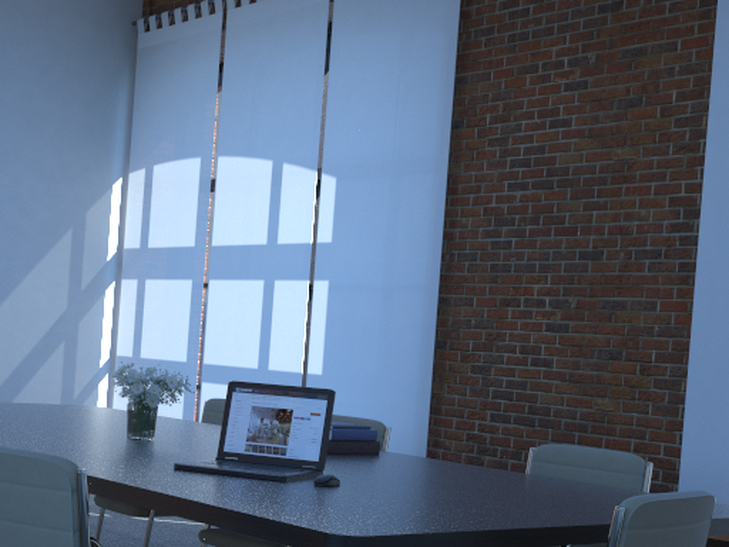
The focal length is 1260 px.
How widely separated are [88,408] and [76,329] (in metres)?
3.35

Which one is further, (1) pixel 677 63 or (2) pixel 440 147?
(2) pixel 440 147

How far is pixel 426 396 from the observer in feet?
24.6

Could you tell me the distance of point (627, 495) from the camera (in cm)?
413

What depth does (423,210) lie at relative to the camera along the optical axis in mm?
7689

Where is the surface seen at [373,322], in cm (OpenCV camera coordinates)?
(6, 31, 793)

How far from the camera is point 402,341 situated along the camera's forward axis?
772cm

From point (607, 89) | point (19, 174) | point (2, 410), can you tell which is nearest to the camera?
point (2, 410)

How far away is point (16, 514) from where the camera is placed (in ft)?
9.78

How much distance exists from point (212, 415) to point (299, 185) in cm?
232

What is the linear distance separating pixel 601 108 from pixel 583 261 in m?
0.82

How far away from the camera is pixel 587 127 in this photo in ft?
22.5

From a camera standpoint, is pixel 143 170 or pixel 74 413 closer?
pixel 74 413

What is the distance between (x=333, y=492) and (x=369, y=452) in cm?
149

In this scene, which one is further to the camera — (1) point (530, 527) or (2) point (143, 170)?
(2) point (143, 170)

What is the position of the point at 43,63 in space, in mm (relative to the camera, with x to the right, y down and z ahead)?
(-2481, -1611, 10099)

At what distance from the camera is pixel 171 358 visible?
31.9ft

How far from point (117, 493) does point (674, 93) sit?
4.05 meters

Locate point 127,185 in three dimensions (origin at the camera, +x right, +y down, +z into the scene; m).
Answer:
(-1.94, -0.71, 10.56)

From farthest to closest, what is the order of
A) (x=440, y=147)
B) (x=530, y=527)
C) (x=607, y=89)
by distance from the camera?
(x=440, y=147) > (x=607, y=89) > (x=530, y=527)

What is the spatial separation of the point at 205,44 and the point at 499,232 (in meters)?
3.46

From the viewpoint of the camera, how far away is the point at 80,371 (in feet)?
33.7

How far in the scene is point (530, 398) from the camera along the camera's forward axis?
6967mm
